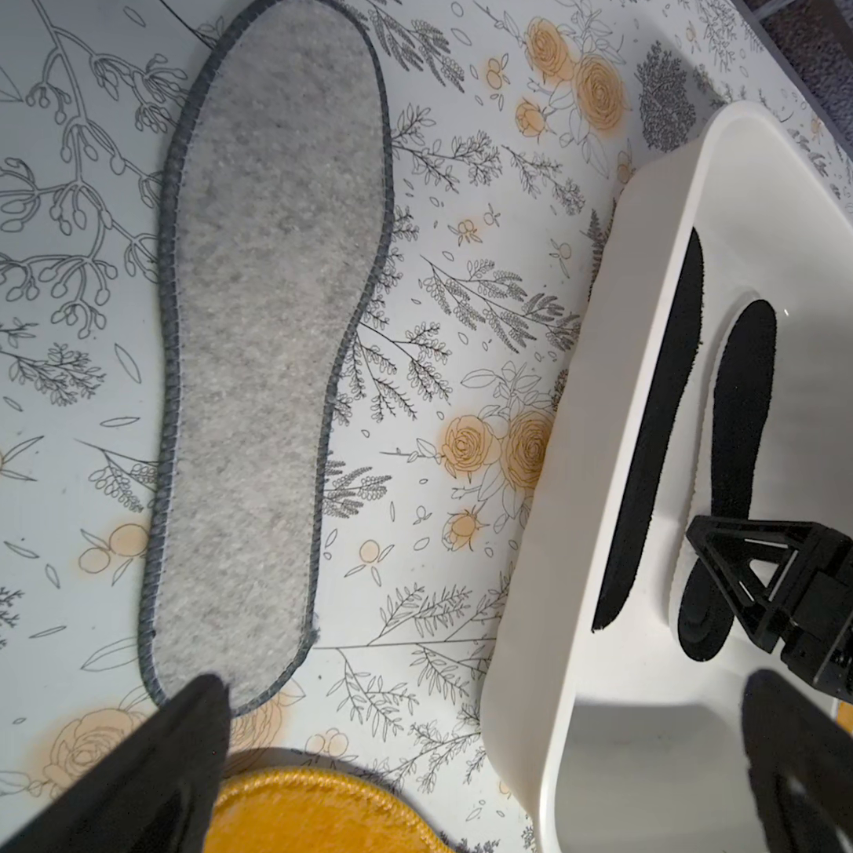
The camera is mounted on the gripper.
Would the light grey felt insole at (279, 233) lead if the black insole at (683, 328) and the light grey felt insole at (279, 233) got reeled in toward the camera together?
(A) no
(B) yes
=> (B)
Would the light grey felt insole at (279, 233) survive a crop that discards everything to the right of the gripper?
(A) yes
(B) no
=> (A)
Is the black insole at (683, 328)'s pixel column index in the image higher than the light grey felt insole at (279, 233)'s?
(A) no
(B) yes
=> (B)
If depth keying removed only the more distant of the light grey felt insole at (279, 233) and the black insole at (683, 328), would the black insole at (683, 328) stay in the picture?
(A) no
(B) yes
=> (A)
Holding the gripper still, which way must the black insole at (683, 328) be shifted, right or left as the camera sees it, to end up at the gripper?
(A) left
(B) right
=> (A)
